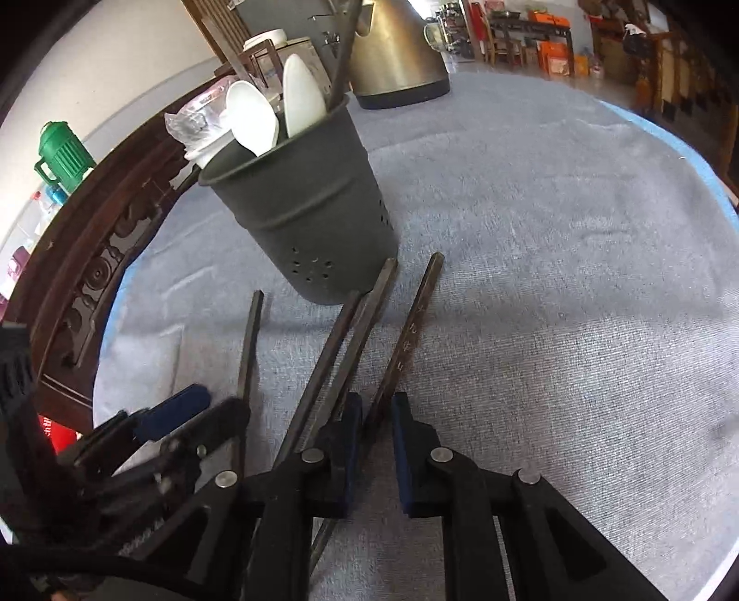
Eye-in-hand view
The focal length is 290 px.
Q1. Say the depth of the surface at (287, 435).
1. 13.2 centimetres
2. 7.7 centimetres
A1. 1

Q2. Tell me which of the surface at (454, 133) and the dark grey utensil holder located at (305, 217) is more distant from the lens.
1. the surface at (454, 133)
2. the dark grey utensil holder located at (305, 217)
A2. 1

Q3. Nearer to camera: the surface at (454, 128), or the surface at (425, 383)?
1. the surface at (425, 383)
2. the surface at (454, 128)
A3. 1

